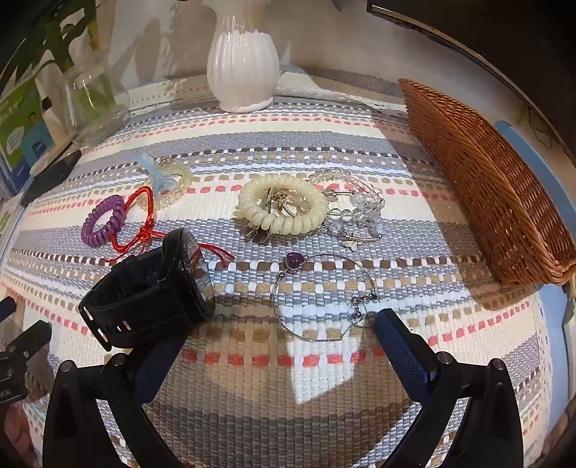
The depth offset of pixel (198,128) relative to pixel (444,333) is 12.4 cm.
The depth offset of pixel (161,203) relative to pixel (151,327) is 8.6 cm.
The depth offset of pixel (241,273) relative to pixel (349,368) is 2.9 cm.
